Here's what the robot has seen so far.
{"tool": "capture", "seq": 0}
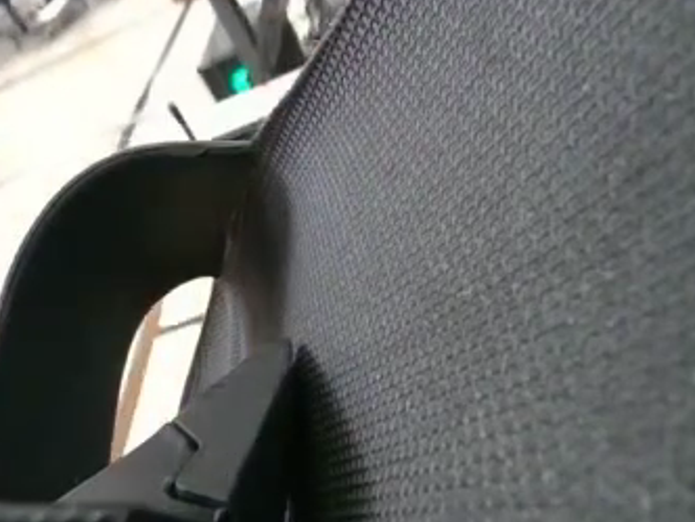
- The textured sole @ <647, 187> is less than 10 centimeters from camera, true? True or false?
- True.
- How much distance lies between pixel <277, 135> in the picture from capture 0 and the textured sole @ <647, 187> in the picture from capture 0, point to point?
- Approximately 7.8 centimeters.
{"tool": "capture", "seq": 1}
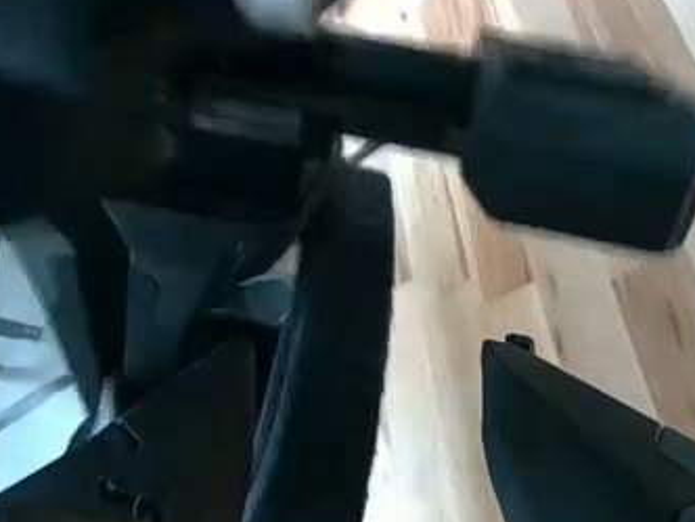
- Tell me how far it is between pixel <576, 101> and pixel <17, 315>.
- Approximately 387.7 centimeters.
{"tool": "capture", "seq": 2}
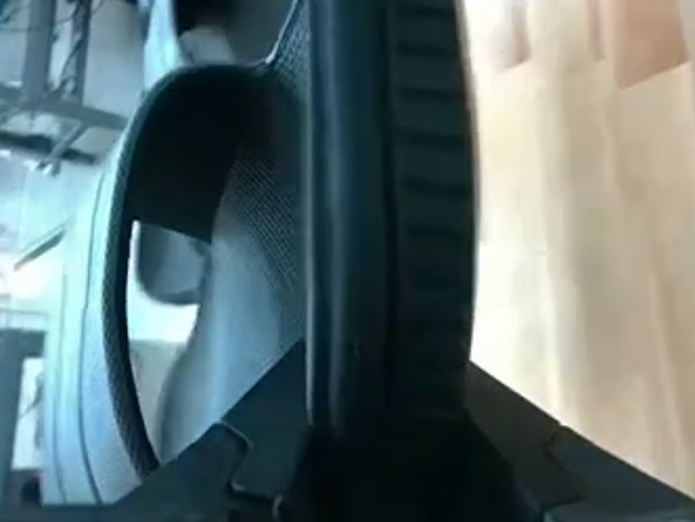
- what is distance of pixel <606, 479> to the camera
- Approximately 6.4 centimeters.
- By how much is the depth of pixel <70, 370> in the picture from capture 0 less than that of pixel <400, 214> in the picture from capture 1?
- 41.2 centimeters.
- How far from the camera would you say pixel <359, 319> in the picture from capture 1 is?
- Approximately 12.5 centimeters.
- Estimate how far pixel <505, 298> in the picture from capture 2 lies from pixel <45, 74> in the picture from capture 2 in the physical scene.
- Approximately 362.9 centimeters.
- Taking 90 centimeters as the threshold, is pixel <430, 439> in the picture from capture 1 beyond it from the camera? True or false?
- False.
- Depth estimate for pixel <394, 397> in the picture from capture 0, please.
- Approximately 8.2 centimeters.
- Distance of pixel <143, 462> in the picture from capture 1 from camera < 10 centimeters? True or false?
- True.
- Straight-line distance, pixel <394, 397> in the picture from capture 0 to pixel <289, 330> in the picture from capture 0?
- Approximately 3.1 centimeters.
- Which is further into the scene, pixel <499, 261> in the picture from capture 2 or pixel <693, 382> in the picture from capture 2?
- Pixel <499, 261> in the picture from capture 2.
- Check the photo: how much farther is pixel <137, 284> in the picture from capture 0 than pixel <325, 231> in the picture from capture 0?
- Approximately 4.5 centimeters.
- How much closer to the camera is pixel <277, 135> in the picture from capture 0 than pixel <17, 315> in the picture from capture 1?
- 340.0 centimeters.
